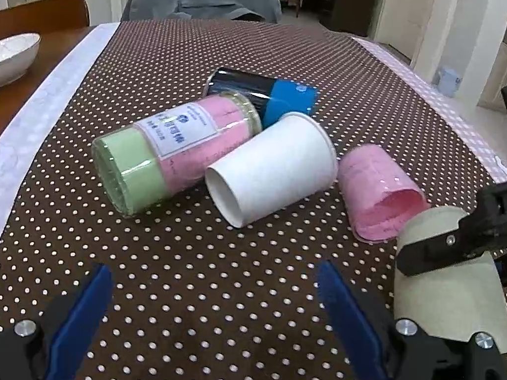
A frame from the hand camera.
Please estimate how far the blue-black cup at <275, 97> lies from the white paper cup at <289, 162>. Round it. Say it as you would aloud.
nine centimetres
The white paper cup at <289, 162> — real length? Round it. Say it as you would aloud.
ten centimetres
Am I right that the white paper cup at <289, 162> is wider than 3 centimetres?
yes
